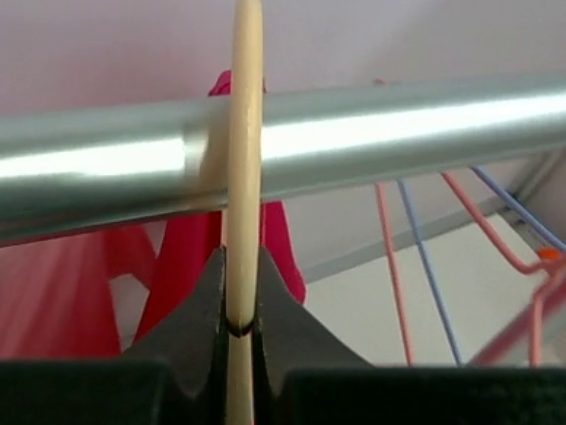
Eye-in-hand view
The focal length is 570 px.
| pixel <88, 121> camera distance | 107 mm |
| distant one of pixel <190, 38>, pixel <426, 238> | pixel <426, 238> |
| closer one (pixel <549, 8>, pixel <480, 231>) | pixel <549, 8> |
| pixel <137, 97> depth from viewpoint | 367 mm |
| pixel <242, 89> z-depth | 103 mm |
